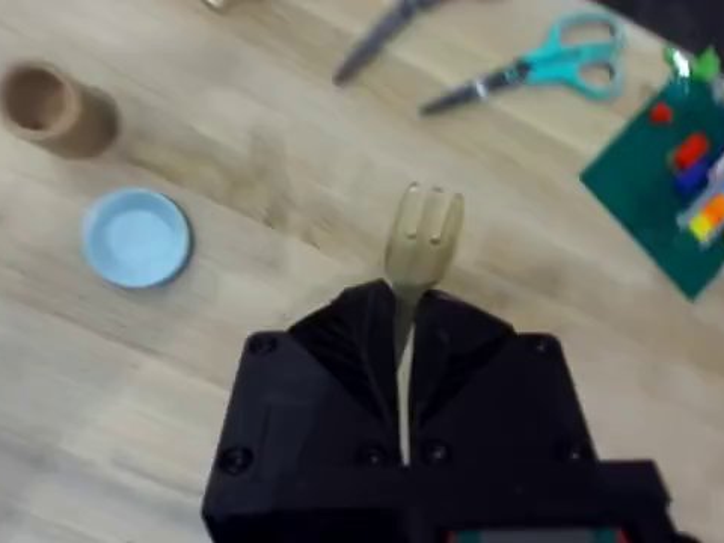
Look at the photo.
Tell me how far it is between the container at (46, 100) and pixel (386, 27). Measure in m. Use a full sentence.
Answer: The segment joining the container at (46, 100) and pixel (386, 27) has a length of 0.279 m.
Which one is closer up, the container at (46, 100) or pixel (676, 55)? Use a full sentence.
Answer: The nearer to the camera, of the container at (46, 100) and pixel (676, 55), is the container at (46, 100).
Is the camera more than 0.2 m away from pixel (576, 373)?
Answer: yes
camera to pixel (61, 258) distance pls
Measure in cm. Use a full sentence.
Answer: From where the picture was taken, pixel (61, 258) is about 46.0 cm away.
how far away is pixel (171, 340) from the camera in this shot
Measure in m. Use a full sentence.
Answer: From where the picture was taken, pixel (171, 340) is about 0.469 m away.
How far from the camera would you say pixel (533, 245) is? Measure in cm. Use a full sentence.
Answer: The camera is separated from pixel (533, 245) by 50.4 cm.
